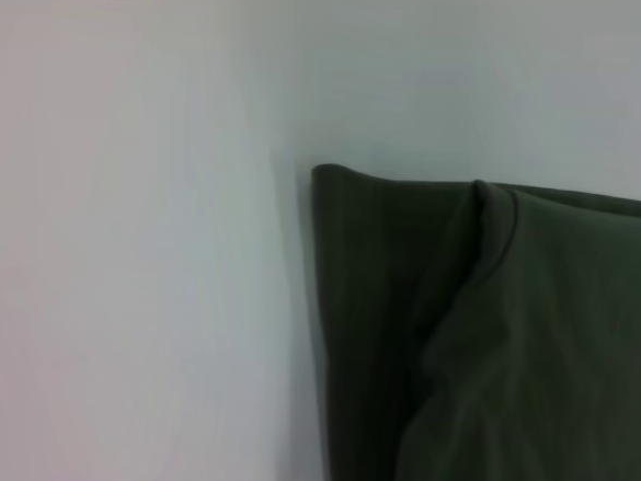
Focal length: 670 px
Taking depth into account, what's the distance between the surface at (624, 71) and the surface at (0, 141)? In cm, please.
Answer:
28.9
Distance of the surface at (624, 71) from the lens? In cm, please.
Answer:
33.7
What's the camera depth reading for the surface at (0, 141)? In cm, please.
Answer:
18.6
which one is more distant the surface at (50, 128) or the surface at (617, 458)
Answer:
surface at (617, 458)
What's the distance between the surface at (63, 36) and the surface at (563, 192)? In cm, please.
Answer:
20.7
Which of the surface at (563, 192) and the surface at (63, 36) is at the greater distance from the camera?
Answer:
surface at (563, 192)
